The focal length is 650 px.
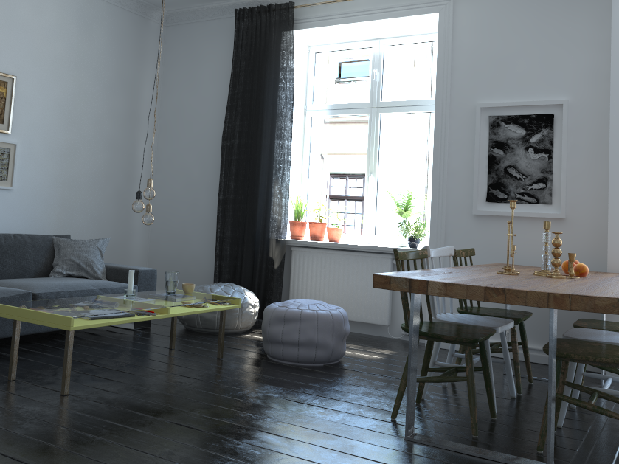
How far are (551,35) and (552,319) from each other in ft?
9.93

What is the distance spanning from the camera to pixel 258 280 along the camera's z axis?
6.03 m

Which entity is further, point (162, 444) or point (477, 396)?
point (477, 396)

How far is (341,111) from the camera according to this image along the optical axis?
633 cm

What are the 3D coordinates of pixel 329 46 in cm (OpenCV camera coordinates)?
(20, -187, 641)

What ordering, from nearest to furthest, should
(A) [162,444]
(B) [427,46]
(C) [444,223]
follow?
(A) [162,444]
(C) [444,223]
(B) [427,46]

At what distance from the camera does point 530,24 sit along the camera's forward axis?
16.3 ft

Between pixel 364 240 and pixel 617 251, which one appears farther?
pixel 364 240

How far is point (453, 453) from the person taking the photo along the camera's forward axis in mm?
2844

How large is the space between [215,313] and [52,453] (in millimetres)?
2724

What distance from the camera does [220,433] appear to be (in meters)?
2.90

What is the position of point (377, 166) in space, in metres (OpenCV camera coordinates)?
(0.64, -0.62, 6.13)

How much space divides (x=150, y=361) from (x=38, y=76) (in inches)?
115

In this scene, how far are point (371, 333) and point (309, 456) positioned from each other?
3.09m

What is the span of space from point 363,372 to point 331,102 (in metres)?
3.05

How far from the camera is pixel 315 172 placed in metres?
6.48

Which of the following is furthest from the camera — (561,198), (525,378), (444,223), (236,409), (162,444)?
(444,223)

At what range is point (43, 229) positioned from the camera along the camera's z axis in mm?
5798

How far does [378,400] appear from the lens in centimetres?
362

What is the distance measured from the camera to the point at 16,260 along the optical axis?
5.09 metres

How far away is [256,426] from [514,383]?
6.36 feet

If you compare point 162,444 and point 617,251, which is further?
point 617,251

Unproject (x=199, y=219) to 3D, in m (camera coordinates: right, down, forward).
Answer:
(-1.11, -0.13, 6.59)
